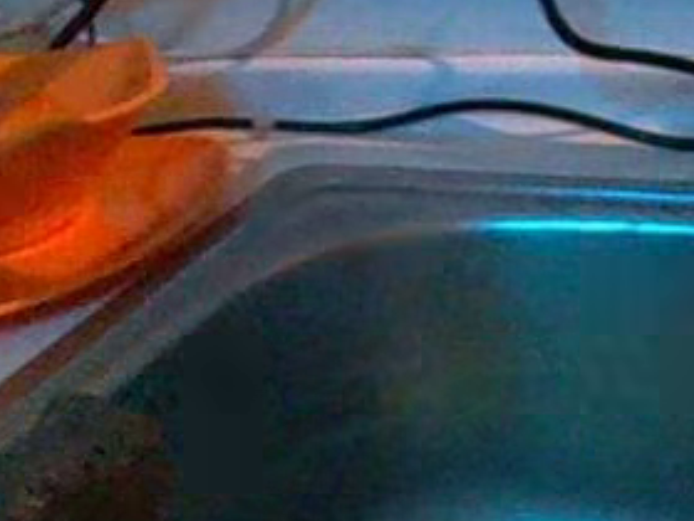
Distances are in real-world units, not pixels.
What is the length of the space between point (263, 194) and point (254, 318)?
8.5 cm

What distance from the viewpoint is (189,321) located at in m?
0.363

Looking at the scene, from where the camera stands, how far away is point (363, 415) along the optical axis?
0.417m

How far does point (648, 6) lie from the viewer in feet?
1.451

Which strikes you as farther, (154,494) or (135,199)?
(135,199)

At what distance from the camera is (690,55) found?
44.4 cm

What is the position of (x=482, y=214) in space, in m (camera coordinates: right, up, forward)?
(0.057, 0.019, 0.413)

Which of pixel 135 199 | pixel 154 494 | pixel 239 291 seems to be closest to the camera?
pixel 154 494

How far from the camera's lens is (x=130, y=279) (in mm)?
388

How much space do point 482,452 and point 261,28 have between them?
0.249m

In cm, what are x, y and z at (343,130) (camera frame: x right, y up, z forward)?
(-0.1, 6.6, 51.7)

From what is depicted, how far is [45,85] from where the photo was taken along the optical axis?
491mm

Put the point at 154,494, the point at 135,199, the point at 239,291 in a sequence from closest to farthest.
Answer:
the point at 154,494 < the point at 239,291 < the point at 135,199

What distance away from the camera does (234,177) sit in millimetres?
468

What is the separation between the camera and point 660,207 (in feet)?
1.291

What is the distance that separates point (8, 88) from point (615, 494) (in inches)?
13.36

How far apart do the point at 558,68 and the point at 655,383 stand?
0.520ft

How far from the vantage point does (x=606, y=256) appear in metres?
0.395

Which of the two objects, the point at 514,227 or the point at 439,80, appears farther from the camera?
the point at 439,80

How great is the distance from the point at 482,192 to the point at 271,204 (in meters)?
0.092

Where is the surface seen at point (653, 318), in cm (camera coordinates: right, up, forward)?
(12.4, -2.3, 39.3)
